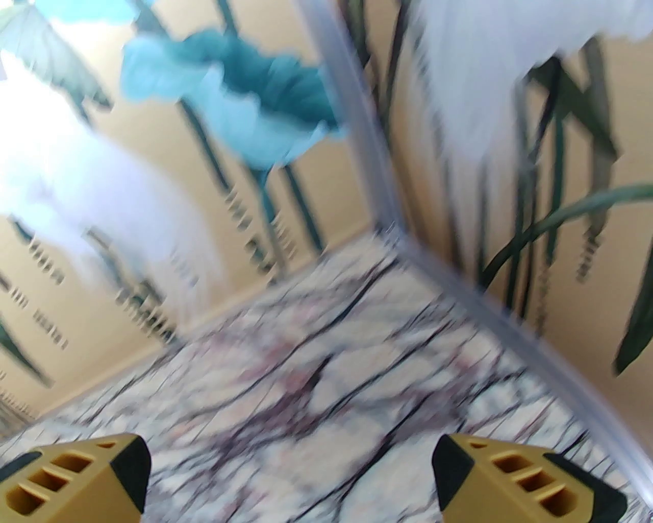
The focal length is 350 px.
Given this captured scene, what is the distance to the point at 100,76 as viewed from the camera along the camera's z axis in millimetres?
319

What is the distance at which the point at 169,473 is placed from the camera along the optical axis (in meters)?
0.327

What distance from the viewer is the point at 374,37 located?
0.330 metres

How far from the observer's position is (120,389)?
0.463 meters

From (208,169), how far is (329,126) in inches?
7.19

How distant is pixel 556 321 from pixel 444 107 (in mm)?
262

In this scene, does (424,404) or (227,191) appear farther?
(227,191)

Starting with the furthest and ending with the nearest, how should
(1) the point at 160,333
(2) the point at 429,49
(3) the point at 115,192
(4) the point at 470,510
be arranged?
(1) the point at 160,333, (3) the point at 115,192, (2) the point at 429,49, (4) the point at 470,510

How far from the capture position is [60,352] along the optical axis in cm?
45.9

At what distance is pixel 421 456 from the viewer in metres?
0.257

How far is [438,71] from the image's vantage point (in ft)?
0.917

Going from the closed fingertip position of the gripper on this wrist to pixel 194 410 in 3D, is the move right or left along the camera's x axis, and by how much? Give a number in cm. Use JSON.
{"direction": "left", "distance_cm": 13.1}

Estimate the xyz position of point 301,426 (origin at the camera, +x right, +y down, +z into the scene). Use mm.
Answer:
(6, 168, 330)

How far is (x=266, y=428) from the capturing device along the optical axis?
0.341m

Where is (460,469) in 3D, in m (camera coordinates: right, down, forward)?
(0.045, 0.056, 0.072)

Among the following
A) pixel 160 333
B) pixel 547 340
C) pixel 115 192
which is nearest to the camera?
pixel 547 340

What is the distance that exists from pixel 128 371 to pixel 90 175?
31.3 centimetres

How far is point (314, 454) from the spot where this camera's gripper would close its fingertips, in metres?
0.251

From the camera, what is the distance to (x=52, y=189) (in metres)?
0.357

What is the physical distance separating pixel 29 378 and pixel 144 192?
1.391 ft

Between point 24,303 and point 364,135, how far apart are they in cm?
58.4

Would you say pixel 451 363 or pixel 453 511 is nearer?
pixel 453 511

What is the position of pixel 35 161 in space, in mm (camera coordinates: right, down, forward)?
(-341, -136, 329)

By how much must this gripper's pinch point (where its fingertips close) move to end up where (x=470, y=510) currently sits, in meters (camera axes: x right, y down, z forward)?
(0.044, 0.017, -0.027)

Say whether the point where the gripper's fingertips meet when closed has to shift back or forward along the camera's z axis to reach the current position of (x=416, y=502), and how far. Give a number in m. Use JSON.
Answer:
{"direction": "forward", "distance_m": 0.135}

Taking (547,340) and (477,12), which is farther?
(547,340)

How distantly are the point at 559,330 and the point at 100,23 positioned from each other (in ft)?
2.130
